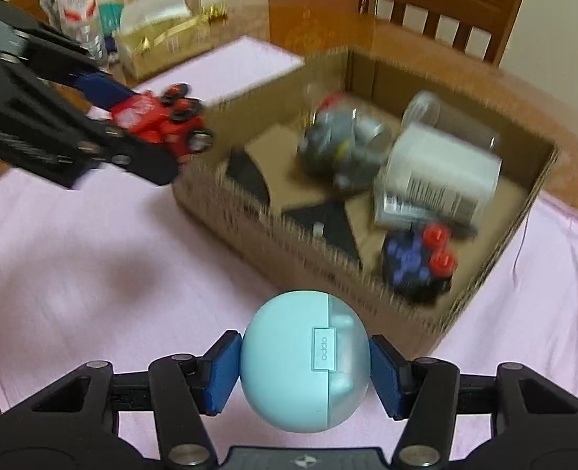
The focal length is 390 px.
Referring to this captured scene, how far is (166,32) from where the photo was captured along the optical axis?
50.0 cm

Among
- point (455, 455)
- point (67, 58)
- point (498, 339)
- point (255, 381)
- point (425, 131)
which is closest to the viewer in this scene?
point (255, 381)

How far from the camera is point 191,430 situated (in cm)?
6.4

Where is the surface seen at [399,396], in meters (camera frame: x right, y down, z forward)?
(0.029, 0.043, 0.095)

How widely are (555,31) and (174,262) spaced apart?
6.817 feet

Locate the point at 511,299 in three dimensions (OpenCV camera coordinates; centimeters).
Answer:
(17.7, 5.0, 27.1)

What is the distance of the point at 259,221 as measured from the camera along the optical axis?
0.244 metres

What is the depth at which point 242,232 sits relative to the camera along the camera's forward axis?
276 mm

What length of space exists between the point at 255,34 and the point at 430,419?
65.6 centimetres

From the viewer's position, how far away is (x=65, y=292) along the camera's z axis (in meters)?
0.292

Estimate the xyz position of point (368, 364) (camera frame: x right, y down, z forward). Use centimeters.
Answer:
(2.7, 4.4, 12.7)

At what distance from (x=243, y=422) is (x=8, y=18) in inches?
10.76

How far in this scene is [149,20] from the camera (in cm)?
50.3

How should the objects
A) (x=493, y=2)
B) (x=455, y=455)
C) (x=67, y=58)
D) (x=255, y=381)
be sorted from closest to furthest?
1. (x=255, y=381)
2. (x=67, y=58)
3. (x=455, y=455)
4. (x=493, y=2)

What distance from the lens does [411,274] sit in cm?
24.3

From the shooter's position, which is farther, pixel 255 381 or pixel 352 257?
pixel 352 257

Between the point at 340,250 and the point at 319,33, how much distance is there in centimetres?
47.0

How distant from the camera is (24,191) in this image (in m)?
0.377

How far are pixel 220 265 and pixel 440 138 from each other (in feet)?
0.664

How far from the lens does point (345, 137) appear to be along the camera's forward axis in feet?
0.997

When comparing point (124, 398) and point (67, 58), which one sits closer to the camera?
point (124, 398)

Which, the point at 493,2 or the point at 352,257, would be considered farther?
the point at 493,2

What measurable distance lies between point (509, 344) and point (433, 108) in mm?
223
